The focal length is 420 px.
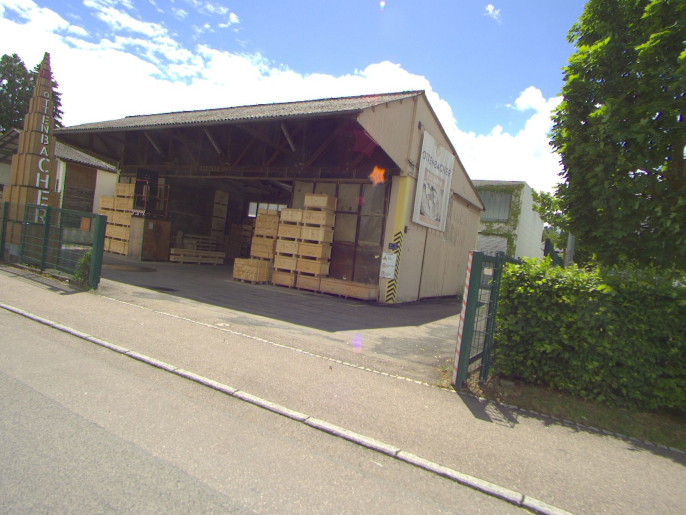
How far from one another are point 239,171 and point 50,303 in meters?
11.8

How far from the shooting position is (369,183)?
50.7 ft

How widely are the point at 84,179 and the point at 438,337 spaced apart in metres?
26.0

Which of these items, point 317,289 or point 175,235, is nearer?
point 317,289

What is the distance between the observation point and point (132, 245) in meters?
20.7

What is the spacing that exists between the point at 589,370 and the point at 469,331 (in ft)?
5.08

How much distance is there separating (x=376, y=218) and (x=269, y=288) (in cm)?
462

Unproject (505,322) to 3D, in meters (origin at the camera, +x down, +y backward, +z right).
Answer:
(0.85, -5.64, 2.19)

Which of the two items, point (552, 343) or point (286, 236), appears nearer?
point (552, 343)

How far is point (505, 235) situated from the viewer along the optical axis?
39434 millimetres

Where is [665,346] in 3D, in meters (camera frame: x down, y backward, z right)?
(1.02, -4.97, 3.86)

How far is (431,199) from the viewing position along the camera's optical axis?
54.5ft

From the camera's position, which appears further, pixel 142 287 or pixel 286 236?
pixel 286 236

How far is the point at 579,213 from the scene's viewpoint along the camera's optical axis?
7.15 m

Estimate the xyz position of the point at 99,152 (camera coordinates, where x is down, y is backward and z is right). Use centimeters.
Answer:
(-546, -2323, -1316)

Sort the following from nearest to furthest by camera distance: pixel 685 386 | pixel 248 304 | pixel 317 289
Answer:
pixel 685 386
pixel 248 304
pixel 317 289

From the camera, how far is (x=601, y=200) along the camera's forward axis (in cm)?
678

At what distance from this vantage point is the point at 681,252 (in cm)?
665

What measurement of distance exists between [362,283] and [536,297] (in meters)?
10.2

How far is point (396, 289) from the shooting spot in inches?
588

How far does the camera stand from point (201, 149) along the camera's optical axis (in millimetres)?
18177

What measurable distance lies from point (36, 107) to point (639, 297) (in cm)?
1675

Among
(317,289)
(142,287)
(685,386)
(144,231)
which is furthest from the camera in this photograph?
(144,231)
